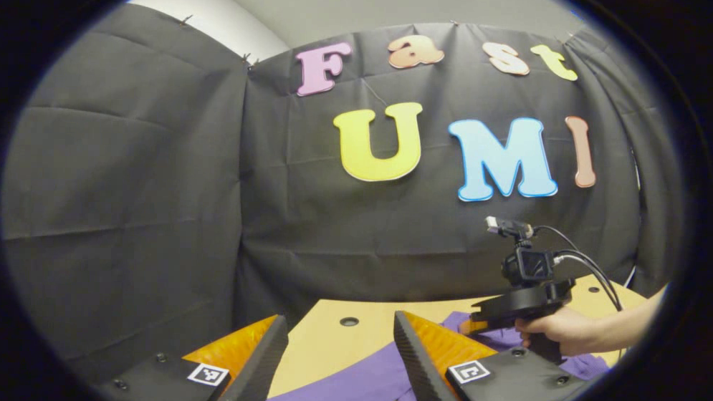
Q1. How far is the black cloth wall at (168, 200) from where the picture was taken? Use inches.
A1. Estimated at 24.1 inches.

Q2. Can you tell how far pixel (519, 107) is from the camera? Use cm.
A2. That's 64.1 centimeters.

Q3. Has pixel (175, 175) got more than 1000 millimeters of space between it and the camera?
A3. no

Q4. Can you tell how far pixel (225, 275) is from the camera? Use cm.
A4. Approximately 79.5 centimeters.

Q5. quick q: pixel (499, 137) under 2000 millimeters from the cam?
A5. yes

